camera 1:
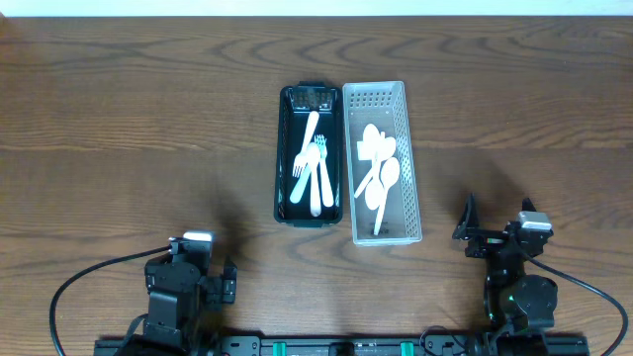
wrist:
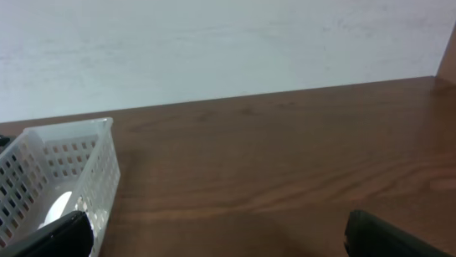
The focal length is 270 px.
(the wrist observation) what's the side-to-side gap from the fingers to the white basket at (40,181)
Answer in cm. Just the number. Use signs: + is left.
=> 24.2
